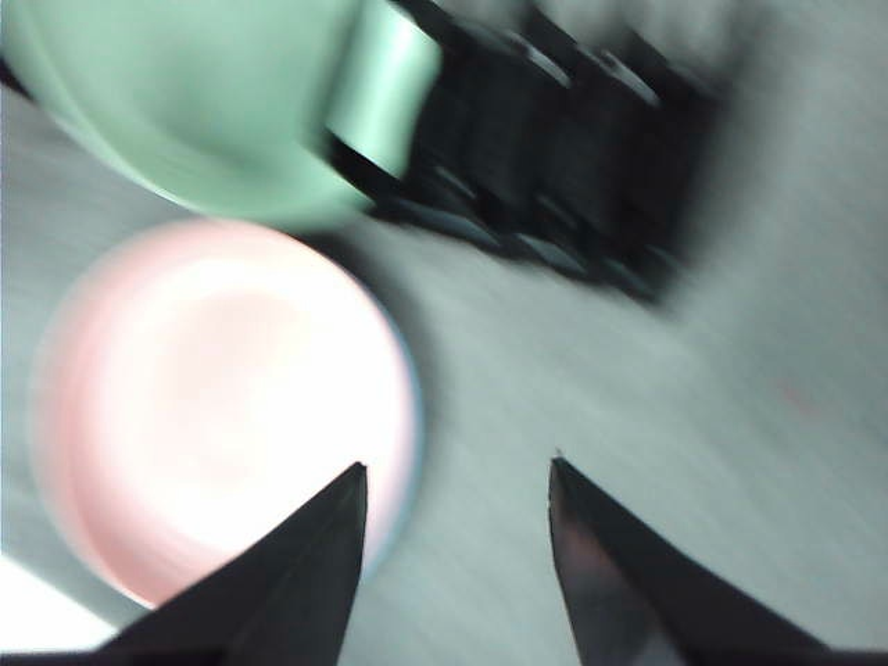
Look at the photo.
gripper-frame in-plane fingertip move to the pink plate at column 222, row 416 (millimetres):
132 left; 102 down
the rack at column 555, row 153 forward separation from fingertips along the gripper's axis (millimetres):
223
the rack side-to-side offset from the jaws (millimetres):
50 right
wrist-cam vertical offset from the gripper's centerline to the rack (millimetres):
42 up
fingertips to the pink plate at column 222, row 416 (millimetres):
268
